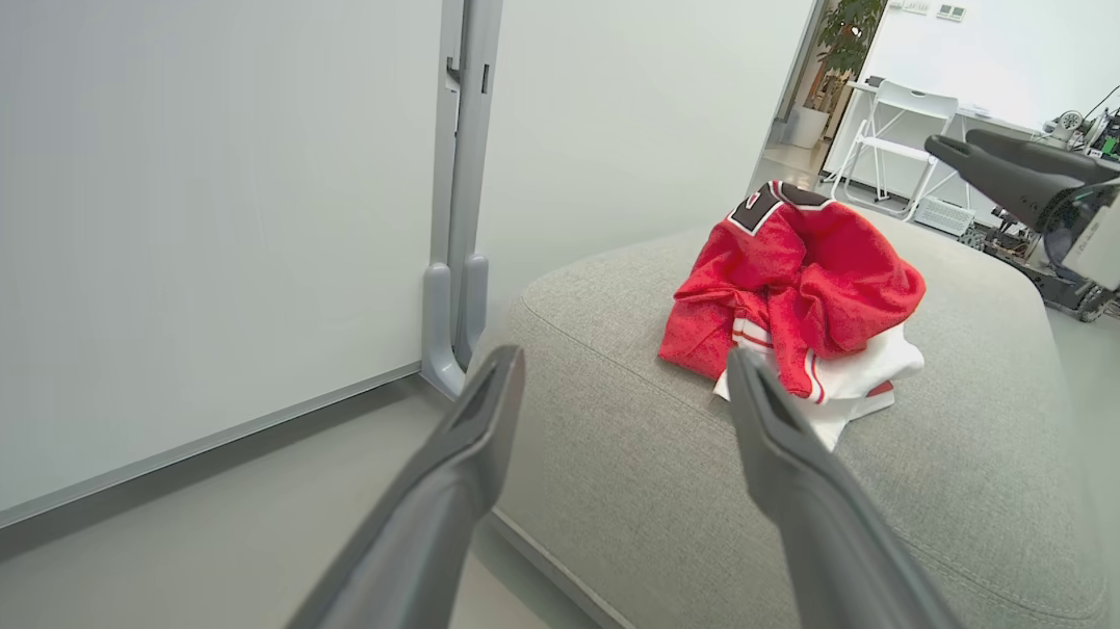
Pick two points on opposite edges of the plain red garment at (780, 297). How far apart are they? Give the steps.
True size: about 14.3 cm
Opposite edges: (701, 251), (864, 346)
Size in pixels = sqrt((864 - 701)^2 + (346 - 251)^2) = 189 px
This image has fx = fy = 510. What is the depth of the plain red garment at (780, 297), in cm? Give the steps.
Distance from the camera = focal length * true size / size in pixels = 510 * 14.3 / 189 = 38.6 cm
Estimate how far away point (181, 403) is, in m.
0.52
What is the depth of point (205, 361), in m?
0.52
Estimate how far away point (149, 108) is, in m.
0.39
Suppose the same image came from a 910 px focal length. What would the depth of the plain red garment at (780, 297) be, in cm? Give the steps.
Distance from the camera = focal length * true size / size in pixels = 910 * 14.3 / 189 = 68.9 cm
